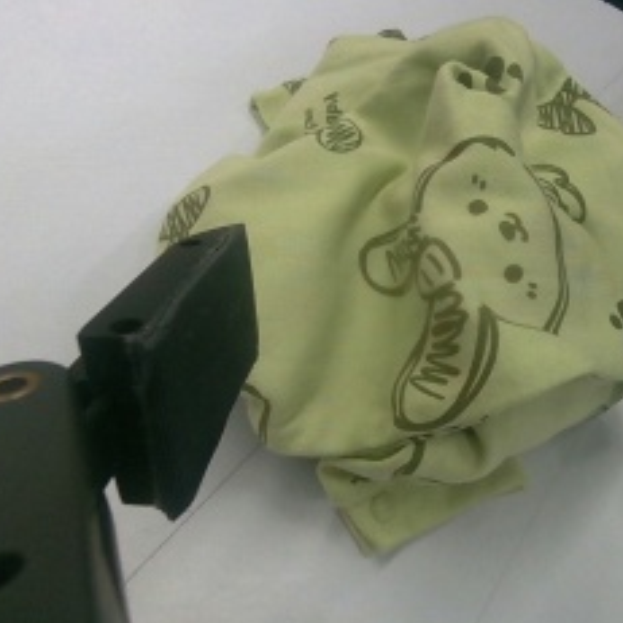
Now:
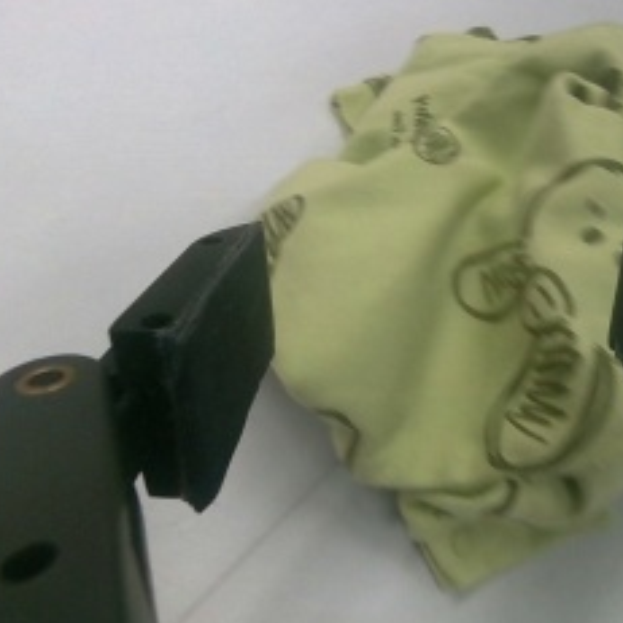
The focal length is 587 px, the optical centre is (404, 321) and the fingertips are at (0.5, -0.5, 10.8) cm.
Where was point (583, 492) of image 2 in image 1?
[482, 441]
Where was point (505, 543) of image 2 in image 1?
[424, 506]
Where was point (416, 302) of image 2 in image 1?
[322, 280]
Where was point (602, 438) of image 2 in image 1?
[488, 387]
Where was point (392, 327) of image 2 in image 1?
[298, 303]
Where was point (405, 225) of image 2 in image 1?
[310, 208]
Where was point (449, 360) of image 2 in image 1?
[357, 334]
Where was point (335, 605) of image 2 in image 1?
[261, 576]
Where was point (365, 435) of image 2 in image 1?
[275, 406]
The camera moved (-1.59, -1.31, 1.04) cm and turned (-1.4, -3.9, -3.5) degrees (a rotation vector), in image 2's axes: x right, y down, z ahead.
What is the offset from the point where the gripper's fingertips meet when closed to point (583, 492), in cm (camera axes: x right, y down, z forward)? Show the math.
Same point in image 1: (482, 441)
Lens distortion: small
Corrected for the turn = (482, 441) rotated by (1.4, 3.9, 3.5) degrees = (515, 433)
Parallax in x = 515 − 583 = -68 px
Pixels from centre = 515 − 404 = 111 px
Depth = (focal length × move right − pixels from centre × move ahead) / parallax = (587 × (-1.59) − 111 × 1.04) / (-68) = (-933.33 − 115.44) / (-68) = -1048.77 / (-68) = 15.4 cm
Right of the camera = (x − centre x) × depth / focal length = (583 − 404) × 15.4 / 587 = 4.7 cm
Down from the camera = (y − centre y) × depth / focal length = (492 − 321) × 15.4 / 587 = 4.5 cm
Offset = (right, down, depth) − fingertips = (4.7, 4.5, 15.4) − (0.5, -0.5, 10.8) = (4.2, 5.0, 4.6) cm
Would the fingertips close on that exact spot? no
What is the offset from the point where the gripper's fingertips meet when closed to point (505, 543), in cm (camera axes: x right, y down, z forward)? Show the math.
Same point in image 1: (424, 506)
Lens distortion: small
Corrected for the turn = (424, 506) rotated by (1.4, 3.9, 3.5) degrees = (453, 493)
Parallax in x = 453 − 505 = -52 px
Pixels from centre = 453 − 404 = 49 px
Depth = (focal length × move right − pixels from centre × move ahead) / parallax = (587 × (-1.59) − 49 × 1.04) / (-52) = (-933.33 − 50.96) / (-52) = -984.29 / (-52) = 18.9 cm
Right of the camera = (x − centre x) × depth / focal length = (505 − 404) × 18.9 / 587 = 3.3 cm
Down from the camera = (y − centre y) × depth / focal length = (543 − 321) × 18.9 / 587 = 7.1 cm
Offset = (right, down, depth) − fingertips = (3.3, 7.1, 18.9) − (0.5, -0.5, 10.8) = (2.8, 7.6, 8.1) cm
Would the fingertips close on that exact spot? no
